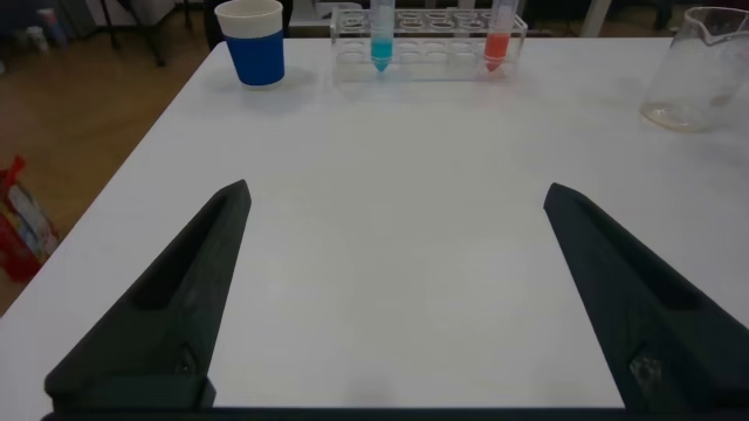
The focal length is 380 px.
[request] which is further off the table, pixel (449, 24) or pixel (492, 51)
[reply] Pixel (449, 24) is higher.
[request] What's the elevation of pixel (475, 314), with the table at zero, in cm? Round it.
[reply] Its height is 0 cm.
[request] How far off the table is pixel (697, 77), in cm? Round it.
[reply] It's 6 cm up.
